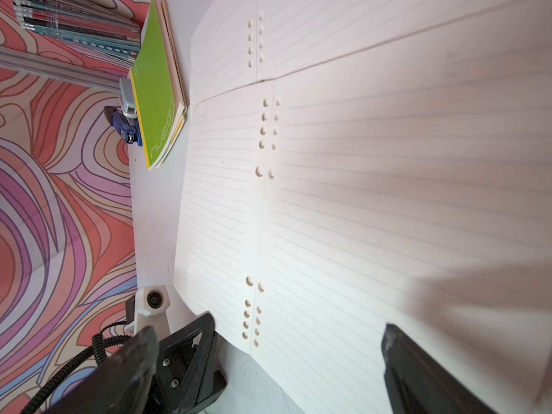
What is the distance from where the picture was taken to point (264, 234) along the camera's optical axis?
18.6cm

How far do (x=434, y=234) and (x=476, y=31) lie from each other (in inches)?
2.93

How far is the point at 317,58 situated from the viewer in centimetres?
14.3

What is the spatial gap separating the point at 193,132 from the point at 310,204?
0.210 metres

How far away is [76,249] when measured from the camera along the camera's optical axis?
63.0 cm

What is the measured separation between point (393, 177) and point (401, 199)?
1.1 centimetres

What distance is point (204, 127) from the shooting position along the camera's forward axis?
0.268 meters

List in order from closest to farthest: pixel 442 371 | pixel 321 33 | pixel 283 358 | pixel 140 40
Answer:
pixel 442 371 < pixel 321 33 < pixel 283 358 < pixel 140 40

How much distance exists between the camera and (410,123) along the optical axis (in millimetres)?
106

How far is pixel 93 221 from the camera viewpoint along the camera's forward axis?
65.7 centimetres

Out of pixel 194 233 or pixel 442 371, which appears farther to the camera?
pixel 194 233

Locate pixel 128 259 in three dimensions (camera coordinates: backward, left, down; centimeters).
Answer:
(-70.1, 45.2, 15.0)

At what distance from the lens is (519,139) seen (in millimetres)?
82

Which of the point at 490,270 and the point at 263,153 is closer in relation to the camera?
the point at 490,270

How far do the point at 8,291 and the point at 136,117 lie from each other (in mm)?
496

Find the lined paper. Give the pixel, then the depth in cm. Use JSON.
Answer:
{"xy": [399, 186], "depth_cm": 11.2}

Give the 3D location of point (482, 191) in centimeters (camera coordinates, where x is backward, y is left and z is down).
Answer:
(-9.1, -8.0, -0.6)

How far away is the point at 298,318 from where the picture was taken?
16.0cm
